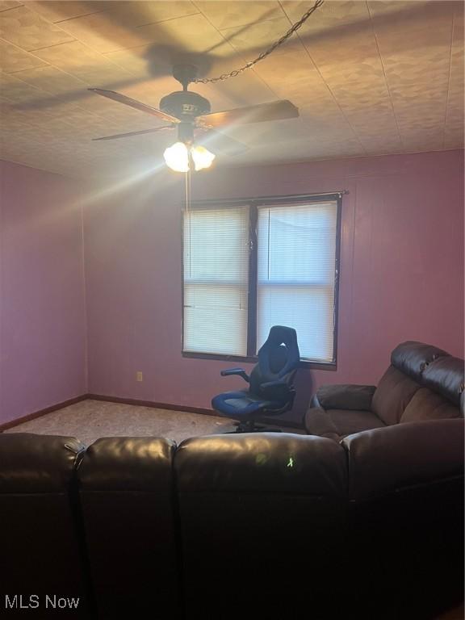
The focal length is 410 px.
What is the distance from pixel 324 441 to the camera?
135 centimetres

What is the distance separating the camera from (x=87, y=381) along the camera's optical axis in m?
5.16

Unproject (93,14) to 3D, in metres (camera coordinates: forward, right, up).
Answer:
(1.68, -0.57, 1.20)

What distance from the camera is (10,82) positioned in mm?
2309

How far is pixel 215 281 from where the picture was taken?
4465 millimetres

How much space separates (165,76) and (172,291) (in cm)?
269

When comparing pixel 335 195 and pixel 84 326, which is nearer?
pixel 335 195

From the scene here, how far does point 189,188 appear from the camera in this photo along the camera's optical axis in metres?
4.47

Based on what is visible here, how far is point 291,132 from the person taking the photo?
3104 millimetres

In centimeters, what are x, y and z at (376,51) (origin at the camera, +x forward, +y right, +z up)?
(194, 68, 122)

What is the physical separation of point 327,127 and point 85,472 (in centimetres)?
277

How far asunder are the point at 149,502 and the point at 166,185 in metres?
3.89

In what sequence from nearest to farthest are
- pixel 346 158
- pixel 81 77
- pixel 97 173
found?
pixel 81 77, pixel 346 158, pixel 97 173

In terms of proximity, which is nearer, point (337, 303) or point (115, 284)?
point (337, 303)

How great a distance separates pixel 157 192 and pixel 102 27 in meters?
2.89

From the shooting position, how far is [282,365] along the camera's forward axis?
155 inches

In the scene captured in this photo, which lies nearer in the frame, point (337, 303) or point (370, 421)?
point (370, 421)

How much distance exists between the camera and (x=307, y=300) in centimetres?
413

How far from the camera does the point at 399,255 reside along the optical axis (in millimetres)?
3758

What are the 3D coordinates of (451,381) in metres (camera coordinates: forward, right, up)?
(2.46, 1.31, -0.43)

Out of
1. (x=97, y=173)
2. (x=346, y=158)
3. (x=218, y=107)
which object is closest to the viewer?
(x=218, y=107)

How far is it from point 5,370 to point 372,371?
142 inches

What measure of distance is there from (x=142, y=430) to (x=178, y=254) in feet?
6.27
